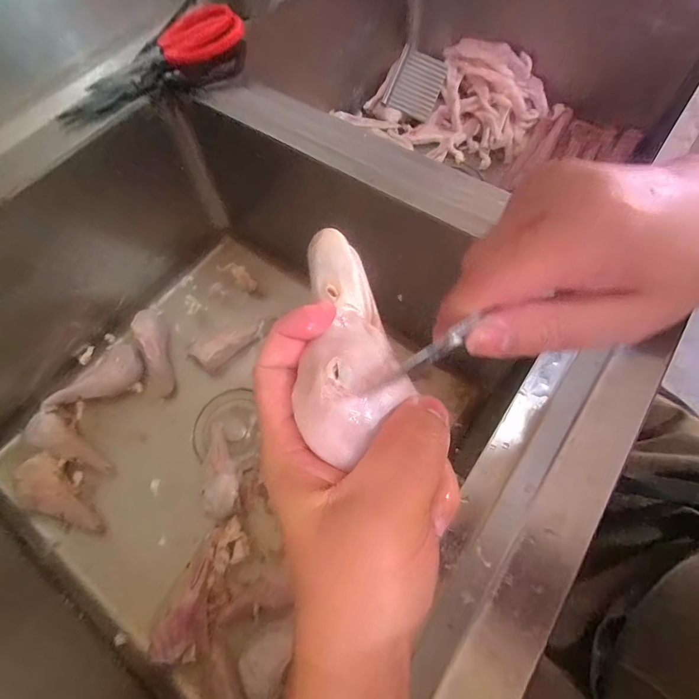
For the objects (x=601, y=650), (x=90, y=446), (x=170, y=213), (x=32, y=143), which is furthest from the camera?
(x=170, y=213)

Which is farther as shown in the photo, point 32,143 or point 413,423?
point 32,143

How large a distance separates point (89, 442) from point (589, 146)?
2.970ft

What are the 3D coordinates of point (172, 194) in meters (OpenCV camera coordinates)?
(-0.245, -0.215, 0.547)

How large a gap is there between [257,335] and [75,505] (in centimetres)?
30.1

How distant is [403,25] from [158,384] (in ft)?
2.522

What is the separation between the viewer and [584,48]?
0.789 m

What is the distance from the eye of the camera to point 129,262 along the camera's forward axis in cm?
55.2

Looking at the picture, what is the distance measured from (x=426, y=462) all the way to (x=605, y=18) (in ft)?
3.101

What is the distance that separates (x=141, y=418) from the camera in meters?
0.527

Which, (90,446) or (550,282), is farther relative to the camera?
(90,446)

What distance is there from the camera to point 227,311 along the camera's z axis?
0.582 m

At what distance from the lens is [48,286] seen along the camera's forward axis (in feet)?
1.670

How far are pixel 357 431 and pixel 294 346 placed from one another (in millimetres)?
47

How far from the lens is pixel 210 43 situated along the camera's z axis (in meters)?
0.447

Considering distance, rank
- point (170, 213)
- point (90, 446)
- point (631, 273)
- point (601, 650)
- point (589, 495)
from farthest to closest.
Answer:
point (170, 213) → point (90, 446) → point (601, 650) → point (589, 495) → point (631, 273)

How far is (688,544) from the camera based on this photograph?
36.7 centimetres

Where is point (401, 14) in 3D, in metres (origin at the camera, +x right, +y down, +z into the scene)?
(0.094, -0.606, 0.716)

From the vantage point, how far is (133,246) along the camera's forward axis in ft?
1.800

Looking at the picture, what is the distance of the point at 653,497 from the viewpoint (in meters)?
0.409

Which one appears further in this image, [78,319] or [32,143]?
[78,319]

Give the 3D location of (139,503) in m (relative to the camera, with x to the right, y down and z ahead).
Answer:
(-0.253, 0.186, 0.477)

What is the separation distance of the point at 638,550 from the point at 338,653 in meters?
0.378
